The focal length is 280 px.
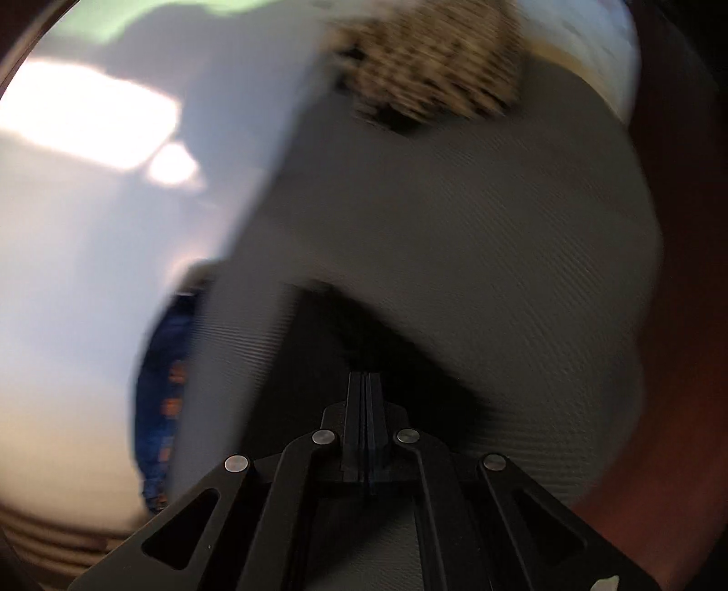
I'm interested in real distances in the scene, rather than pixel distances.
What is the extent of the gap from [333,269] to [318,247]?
46mm

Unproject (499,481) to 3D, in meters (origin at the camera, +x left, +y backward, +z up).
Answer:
(-0.034, -0.053, -0.042)

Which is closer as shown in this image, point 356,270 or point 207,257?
point 356,270

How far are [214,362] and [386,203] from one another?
30.7cm

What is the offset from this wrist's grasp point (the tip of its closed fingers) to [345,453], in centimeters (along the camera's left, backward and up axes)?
(0.6, 5.8, -0.4)

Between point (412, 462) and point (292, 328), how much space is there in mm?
212

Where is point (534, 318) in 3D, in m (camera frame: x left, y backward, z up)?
(-0.116, -0.162, -0.007)

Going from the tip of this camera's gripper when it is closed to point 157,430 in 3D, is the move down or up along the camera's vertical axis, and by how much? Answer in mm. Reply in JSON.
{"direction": "down", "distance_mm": 261}

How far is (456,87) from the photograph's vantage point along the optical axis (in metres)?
0.232

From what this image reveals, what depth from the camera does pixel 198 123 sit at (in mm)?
376

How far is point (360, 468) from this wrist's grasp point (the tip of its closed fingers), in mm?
64

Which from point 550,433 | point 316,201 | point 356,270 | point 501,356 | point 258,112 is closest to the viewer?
point 550,433

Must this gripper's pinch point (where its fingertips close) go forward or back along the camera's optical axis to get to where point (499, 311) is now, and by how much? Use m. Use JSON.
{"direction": "forward", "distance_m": 0.050}

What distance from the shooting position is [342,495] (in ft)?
0.207

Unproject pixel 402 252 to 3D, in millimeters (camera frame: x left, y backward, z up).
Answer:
(-37, -243, 49)

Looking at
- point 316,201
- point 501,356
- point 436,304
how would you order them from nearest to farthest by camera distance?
point 501,356 < point 436,304 < point 316,201

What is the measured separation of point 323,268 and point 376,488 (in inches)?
10.03

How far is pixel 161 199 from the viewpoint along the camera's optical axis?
0.405m

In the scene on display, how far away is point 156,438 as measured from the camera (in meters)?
0.500

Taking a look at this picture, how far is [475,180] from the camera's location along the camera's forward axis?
22.0cm

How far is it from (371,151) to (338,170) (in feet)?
0.167

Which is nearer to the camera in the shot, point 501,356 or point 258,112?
point 501,356

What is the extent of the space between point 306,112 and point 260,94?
107mm

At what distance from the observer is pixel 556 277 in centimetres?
16.0

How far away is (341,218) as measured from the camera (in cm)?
30.6

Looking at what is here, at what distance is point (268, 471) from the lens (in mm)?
67

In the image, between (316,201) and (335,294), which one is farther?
(316,201)
